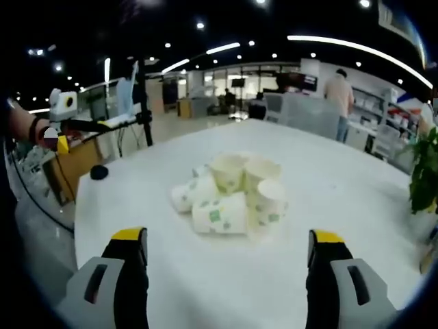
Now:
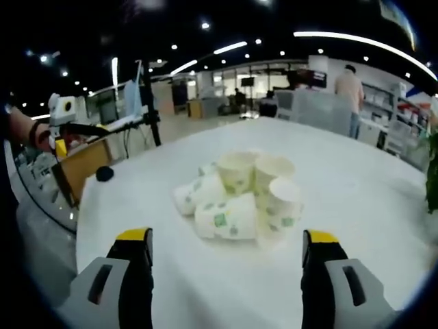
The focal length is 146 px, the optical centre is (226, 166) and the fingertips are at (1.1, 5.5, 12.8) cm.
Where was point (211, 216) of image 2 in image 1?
[207, 212]
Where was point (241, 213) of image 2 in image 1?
[233, 210]
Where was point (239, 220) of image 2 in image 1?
[231, 216]
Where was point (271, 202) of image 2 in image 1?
[259, 200]
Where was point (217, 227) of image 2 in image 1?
[212, 223]
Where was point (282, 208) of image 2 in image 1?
[269, 205]
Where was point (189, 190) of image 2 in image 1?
[186, 190]
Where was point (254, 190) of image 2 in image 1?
[244, 190]
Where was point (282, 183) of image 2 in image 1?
[270, 184]
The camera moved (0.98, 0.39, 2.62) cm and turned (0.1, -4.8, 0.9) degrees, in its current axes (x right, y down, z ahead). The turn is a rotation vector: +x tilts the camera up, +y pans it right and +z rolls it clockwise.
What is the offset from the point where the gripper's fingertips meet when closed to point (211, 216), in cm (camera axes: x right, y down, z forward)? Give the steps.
In image 1: (207, 212)
Lens distortion: small
Without the rotation = (207, 212) rotated by (-0.1, 4.8, -0.9) degrees = (220, 212)
Shift in x = 220 - 211 = 9 px, too small to triangulate
Depth by eye ≈ 18.5 cm
Right of the camera ≈ -1.9 cm
Down from the camera ≈ 6.6 cm
From the fingertips = (right, down, depth) - fingertips = (-1.9, 6.6, 18.5) - (1.1, 5.5, 12.8) = (-3.0, 1.1, 5.7) cm
Would the fingertips close on that exact spot? no
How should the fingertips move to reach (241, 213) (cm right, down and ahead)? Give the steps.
In image 1: (233, 210)
Lens distortion: small
Without the rotation = (233, 210) rotated by (-0.1, 4.8, -0.9) degrees = (246, 210)
Shift in x = 246 - 241 = 5 px, too small to triangulate
Depth by eye ≈ 17.9 cm
Right of the camera ≈ 2.0 cm
Down from the camera ≈ 6.0 cm
From the fingertips = (right, down, depth) - fingertips = (2.0, 6.0, 17.9) - (1.1, 5.5, 12.8) = (0.9, 0.5, 5.1) cm
Would the fingertips close on that exact spot? no
